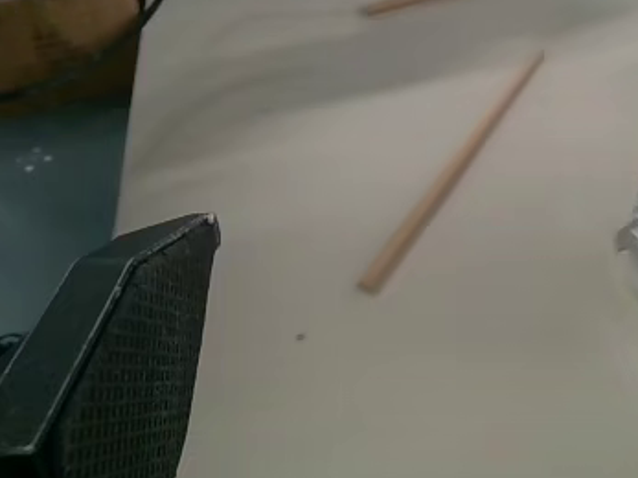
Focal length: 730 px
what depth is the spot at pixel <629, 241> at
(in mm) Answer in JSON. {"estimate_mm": 329}
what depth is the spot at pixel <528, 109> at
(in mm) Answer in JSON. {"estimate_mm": 412}
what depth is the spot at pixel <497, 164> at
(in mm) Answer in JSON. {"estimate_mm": 380}
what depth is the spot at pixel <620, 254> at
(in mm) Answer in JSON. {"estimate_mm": 335}
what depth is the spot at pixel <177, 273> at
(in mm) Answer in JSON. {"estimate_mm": 86}
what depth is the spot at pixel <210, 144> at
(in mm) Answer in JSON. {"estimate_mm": 398}
